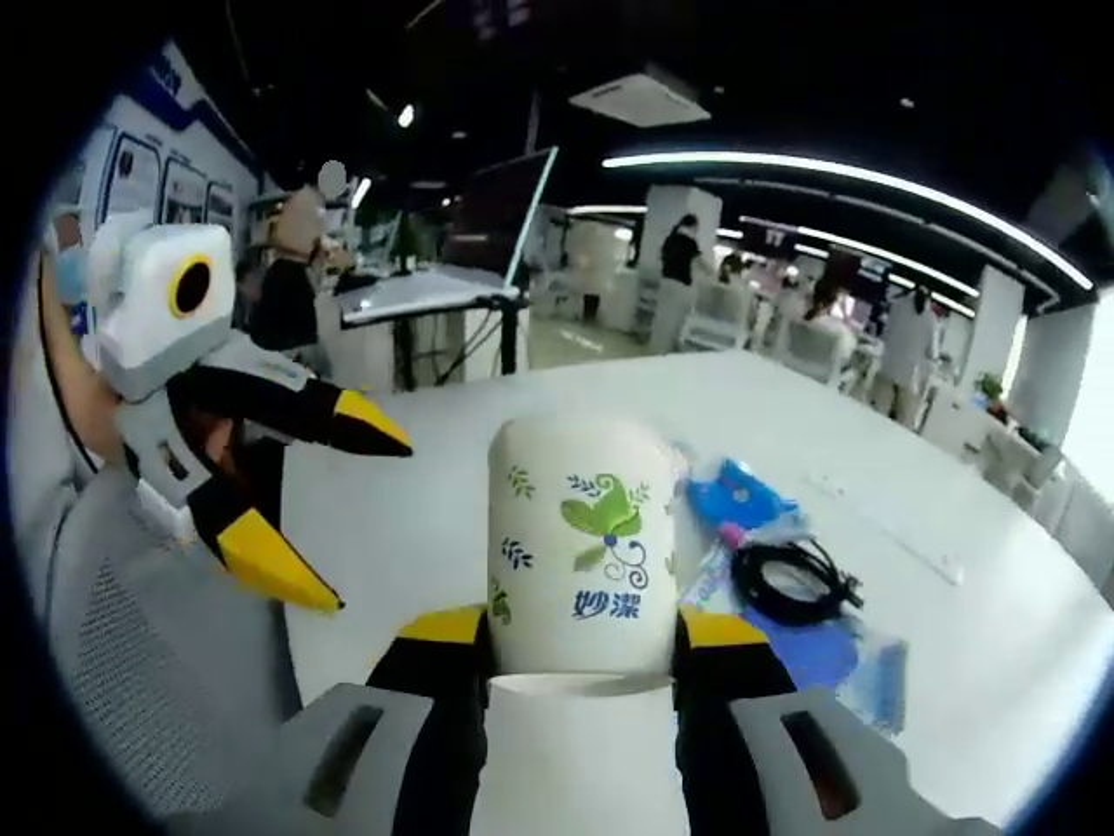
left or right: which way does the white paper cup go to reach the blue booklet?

right

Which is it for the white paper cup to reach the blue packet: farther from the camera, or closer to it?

farther

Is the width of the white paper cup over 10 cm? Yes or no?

no

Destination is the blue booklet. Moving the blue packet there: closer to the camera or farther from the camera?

closer

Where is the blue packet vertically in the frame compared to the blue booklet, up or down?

up

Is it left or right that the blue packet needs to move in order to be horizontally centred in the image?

left

